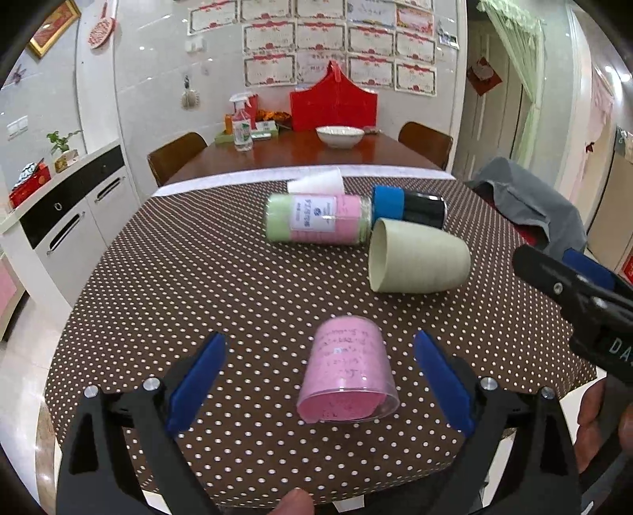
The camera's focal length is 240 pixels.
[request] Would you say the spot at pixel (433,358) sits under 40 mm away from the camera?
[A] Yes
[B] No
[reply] [B]
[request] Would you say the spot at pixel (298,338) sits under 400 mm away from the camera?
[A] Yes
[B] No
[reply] [A]
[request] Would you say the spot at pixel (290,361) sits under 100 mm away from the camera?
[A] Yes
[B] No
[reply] [B]
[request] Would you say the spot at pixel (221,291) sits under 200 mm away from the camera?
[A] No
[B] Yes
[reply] [A]
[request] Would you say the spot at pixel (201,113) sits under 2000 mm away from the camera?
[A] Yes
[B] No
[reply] [A]
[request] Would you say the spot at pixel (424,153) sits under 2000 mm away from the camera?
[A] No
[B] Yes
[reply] [B]
